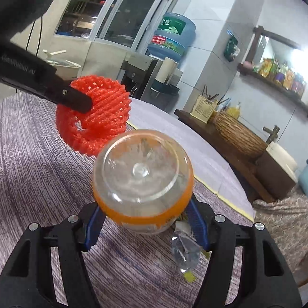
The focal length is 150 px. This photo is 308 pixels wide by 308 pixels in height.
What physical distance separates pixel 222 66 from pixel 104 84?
108.1 cm

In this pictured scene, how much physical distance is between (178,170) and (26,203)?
0.182m

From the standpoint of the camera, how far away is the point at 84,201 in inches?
6.68

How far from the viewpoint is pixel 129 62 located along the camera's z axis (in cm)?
95.8

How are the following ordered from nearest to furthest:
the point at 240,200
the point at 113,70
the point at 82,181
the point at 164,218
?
the point at 164,218 → the point at 82,181 → the point at 240,200 → the point at 113,70

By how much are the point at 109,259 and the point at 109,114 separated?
159 millimetres

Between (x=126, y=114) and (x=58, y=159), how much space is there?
14.1 cm

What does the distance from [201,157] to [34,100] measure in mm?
532

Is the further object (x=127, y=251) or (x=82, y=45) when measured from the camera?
(x=82, y=45)

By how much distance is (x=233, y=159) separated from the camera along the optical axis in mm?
632

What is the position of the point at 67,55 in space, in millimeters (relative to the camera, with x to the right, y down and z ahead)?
(-602, -701, 720)

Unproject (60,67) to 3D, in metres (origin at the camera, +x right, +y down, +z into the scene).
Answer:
(-0.448, -0.420, 0.509)

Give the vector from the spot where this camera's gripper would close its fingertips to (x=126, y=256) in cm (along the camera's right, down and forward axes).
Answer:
(-2.5, 8.3, 0.7)

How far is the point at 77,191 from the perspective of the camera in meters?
0.176

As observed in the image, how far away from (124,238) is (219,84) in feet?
3.892

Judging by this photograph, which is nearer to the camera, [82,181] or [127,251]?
[127,251]

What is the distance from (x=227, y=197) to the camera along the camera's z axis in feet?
1.049

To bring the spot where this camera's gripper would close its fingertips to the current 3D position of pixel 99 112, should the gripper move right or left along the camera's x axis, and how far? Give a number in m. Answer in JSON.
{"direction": "left", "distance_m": 0.049}

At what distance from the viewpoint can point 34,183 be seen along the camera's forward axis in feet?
0.480

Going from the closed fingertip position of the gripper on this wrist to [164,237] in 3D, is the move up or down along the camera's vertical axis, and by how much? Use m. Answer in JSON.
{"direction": "down", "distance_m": 0.079}

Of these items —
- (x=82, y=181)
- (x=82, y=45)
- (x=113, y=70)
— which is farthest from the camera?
(x=113, y=70)

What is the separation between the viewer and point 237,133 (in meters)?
0.651

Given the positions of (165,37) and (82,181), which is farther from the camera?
(165,37)

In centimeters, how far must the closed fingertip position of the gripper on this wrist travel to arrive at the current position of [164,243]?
9.7

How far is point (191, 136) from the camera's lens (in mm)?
543

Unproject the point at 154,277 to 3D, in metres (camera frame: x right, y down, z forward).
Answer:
(0.004, 0.144, 0.126)

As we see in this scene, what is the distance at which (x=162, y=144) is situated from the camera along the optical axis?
0.305 ft
